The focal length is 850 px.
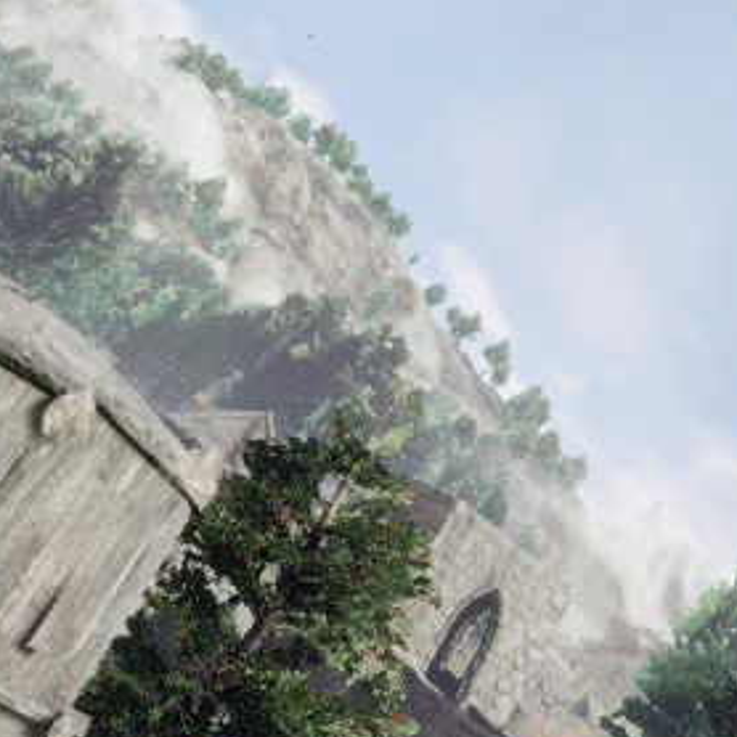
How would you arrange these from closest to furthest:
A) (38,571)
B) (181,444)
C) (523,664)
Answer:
1. (38,571)
2. (181,444)
3. (523,664)

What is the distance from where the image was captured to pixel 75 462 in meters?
10.7

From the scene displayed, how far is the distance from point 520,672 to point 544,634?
4.30 feet

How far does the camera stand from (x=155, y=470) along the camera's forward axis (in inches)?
437

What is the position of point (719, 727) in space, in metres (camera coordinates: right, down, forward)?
(8.33, 8.06, 20.72)

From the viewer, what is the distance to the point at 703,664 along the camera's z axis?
2864cm

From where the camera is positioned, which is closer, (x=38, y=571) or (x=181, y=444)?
(x=38, y=571)

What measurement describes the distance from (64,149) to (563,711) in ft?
158

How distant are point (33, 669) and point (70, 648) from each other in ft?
1.22

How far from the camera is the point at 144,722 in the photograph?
42.8 feet

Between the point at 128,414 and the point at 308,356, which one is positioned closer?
the point at 128,414

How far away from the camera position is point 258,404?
6506cm

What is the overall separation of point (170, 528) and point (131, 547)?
17.6 inches

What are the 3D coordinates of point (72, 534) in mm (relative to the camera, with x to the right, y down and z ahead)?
(-3092, 1630, 10739)

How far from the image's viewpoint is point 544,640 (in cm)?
2964

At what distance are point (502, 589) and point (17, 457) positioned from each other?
22.5m

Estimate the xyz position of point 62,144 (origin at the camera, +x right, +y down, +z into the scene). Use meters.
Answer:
(-16.11, -12.60, 47.98)

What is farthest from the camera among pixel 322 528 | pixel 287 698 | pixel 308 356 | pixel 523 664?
pixel 308 356

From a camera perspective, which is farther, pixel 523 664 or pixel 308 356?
pixel 308 356

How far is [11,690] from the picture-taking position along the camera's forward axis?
10.7 meters

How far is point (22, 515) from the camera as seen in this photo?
10.5 meters

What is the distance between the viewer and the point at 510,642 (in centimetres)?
2904

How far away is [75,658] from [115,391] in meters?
2.86
